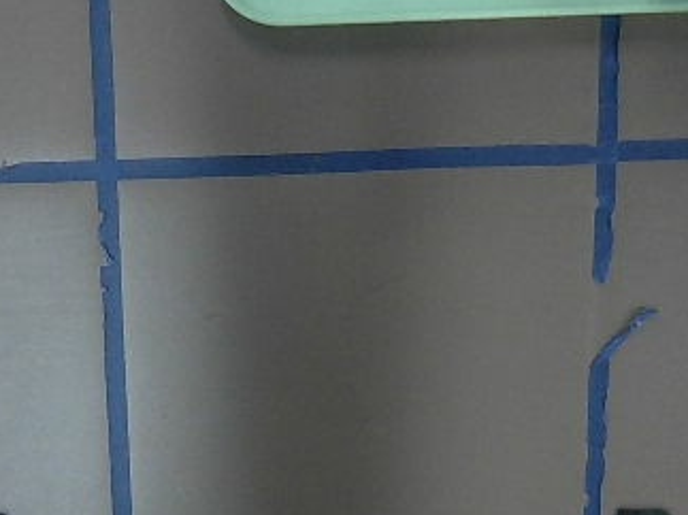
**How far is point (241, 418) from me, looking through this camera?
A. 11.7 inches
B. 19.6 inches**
B

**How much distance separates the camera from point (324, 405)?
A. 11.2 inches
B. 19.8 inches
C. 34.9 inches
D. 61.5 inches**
B

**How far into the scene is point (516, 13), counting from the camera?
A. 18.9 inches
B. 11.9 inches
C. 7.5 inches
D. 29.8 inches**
A

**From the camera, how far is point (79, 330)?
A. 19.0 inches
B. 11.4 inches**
A

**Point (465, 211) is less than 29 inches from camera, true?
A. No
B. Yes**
B

